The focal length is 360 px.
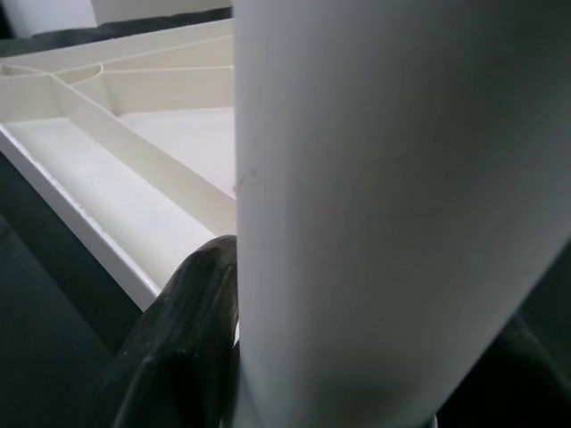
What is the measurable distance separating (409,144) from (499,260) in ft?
0.08

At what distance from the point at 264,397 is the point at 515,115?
5.7 centimetres

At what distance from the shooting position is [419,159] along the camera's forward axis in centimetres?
4.6

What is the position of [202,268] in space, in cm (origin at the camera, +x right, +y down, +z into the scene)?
(-1.6, 1.2, 7.1)

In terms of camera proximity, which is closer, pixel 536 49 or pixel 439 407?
pixel 536 49

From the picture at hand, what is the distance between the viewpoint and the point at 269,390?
61 mm

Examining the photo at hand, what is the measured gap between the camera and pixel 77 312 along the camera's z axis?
0.15 m

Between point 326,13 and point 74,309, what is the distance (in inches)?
6.44

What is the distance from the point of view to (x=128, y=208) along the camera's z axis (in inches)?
7.40

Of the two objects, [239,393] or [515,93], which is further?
[239,393]

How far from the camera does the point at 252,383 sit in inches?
2.47

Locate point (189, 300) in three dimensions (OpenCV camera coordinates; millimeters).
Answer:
(-17, 16, 63)

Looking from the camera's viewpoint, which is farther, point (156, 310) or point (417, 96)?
point (156, 310)

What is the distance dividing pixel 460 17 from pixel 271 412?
0.208 feet

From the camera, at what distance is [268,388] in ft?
0.20

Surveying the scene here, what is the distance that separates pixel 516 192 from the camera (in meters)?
0.05

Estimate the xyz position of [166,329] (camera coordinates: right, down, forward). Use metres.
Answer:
(-0.019, 0.020, 0.059)

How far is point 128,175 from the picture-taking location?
0.698ft

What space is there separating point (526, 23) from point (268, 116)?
32 millimetres

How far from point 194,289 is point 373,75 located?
0.05 metres

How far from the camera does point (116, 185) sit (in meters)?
0.20
